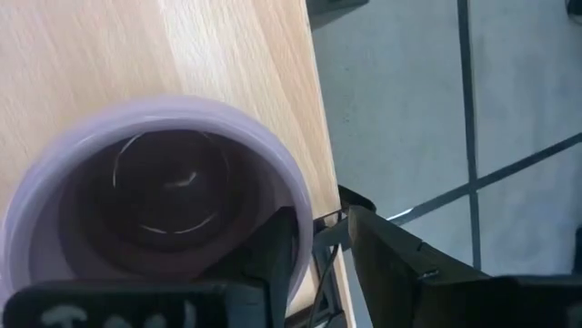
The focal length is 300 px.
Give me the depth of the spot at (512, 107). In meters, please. 1.919 meters.
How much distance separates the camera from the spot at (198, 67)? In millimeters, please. 177 millimeters.
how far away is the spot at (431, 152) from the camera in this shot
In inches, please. 65.7 inches.
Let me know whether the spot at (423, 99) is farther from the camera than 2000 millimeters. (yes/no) No.
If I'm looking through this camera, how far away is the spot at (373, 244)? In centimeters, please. 8.0 centimeters.
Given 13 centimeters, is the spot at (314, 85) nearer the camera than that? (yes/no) No.
